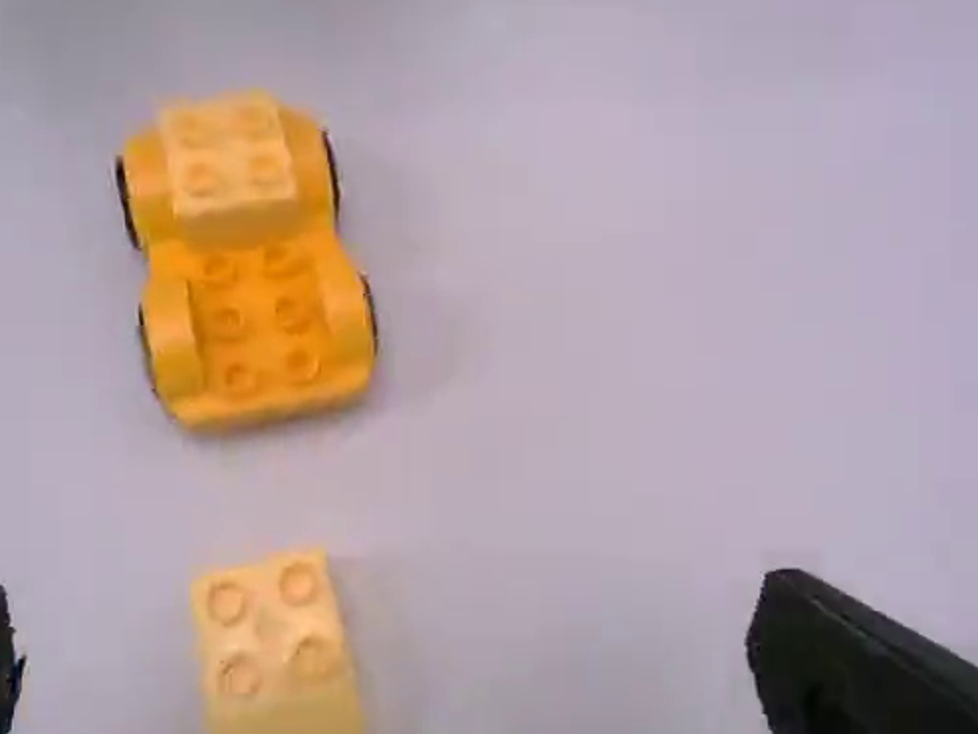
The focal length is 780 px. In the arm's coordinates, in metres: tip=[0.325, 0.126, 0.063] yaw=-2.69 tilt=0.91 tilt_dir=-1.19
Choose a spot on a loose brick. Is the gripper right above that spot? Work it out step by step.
Loose brick: at (274, 669)
Going straight down, the gripper lands at: (356, 663)
Offset right in the picture ≈ -0.017 m
Offset up in the picture ≈ -0.002 m
Picture right, in the arm's axes = (cos(yaw), sin(yaw)) = (cos(-2.69), sin(-2.69)) = (-0.900, -0.436)
Picture up, in the arm's axes = (-sin(yaw), cos(yaw)) = (0.436, -0.900)
Move = offset right * picture right + offset up * picture up = -0.017 * (-0.900, -0.436) + (-0.002) * (0.436, -0.900) = (0.014, 0.009) m
New position = tip + move = (0.325, 0.126) + (0.014, 0.009) = (0.339, 0.135) m
Length of the move = sqrt(0.014^2 + 0.009^2) = 0.017 m
Lined up (within 0.02 m)? 0.017 < 0.02, so yes
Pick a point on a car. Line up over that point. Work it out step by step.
Car: at (258, 328)
Going straight down, the gripper lands at: (356, 663)
Offset right in the picture ≈ -0.026 m
Offset up in the picture ≈ 0.078 m
Picture right, in the arm's axes = (cos(yaw), sin(yaw)) = (cos(-2.69), sin(-2.69)) = (-0.900, -0.436)
Picture up, in the arm's axes = (-sin(yaw), cos(yaw)) = (0.436, -0.900)
Move = offset right * picture right + offset up * picture up = -0.026 * (-0.900, -0.436) + 0.078 * (0.436, -0.900) = (0.057, -0.059) m
New position = tip + move = (0.325, 0.126) + (0.057, -0.059) = (0.382, 0.067) m
Length of the move = sqrt(0.057^2 + (-0.059)^2) = 0.082 m
Lined up before moving (within 0.02 m)? 0.082 >= 0.02, so no
